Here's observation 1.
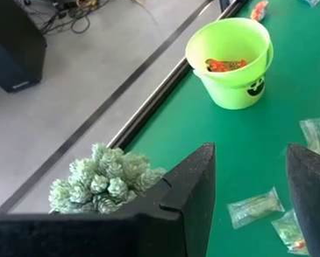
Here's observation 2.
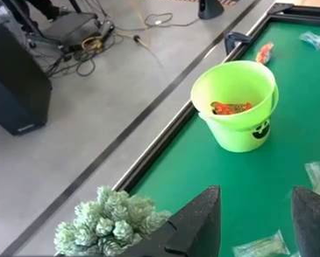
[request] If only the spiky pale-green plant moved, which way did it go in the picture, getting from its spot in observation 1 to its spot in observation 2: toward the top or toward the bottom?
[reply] toward the bottom
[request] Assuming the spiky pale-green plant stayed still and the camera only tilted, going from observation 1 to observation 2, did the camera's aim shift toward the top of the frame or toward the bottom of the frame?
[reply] toward the top of the frame
